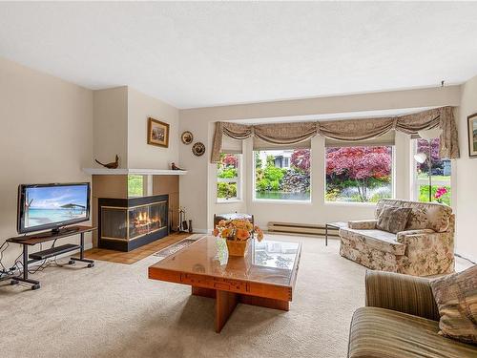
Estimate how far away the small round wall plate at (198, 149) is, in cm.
514.5
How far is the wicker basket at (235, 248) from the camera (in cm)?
244.1
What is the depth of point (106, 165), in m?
3.959
